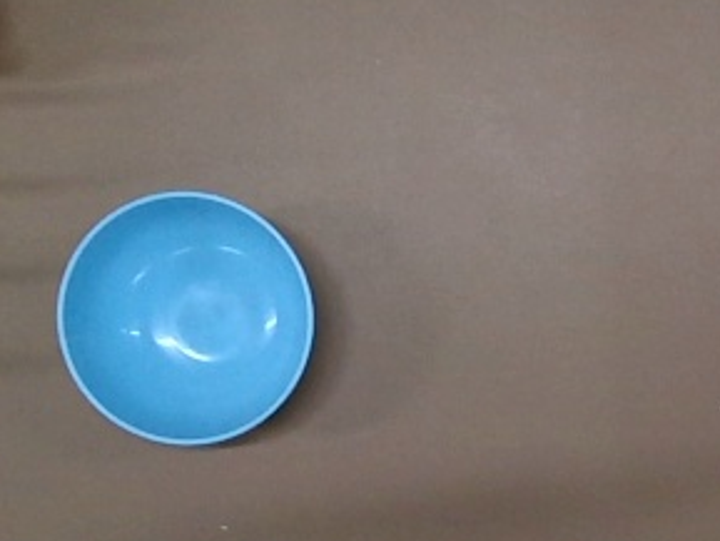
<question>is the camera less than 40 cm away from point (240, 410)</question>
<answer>No.</answer>
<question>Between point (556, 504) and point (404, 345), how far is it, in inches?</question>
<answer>5.1</answer>
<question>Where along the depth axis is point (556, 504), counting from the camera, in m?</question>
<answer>0.551</answer>
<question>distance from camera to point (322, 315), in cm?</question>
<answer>57.2</answer>
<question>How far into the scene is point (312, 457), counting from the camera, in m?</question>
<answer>0.571</answer>
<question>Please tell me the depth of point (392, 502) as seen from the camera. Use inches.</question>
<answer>22.2</answer>
